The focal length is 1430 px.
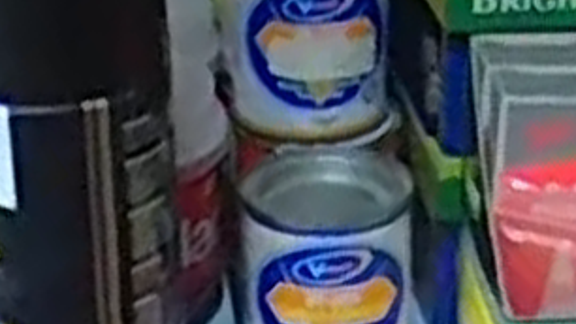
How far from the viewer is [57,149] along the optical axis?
369mm

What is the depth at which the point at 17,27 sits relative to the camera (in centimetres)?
36.0

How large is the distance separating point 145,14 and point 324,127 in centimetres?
9.9

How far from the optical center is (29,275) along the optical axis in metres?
0.382

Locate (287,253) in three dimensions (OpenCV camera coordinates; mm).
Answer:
(0, 27, 427)

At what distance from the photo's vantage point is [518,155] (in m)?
0.393

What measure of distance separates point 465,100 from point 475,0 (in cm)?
3.0

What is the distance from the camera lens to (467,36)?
1.420 feet

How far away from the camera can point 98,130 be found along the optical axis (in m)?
0.368

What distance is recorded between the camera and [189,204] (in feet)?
1.574

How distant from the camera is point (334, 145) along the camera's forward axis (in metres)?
0.457

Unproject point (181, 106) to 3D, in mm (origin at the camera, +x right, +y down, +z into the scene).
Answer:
(-35, -18, 479)

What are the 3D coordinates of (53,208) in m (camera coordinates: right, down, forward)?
(-0.059, 0.012, 0.375)

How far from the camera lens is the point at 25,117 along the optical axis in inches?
14.29
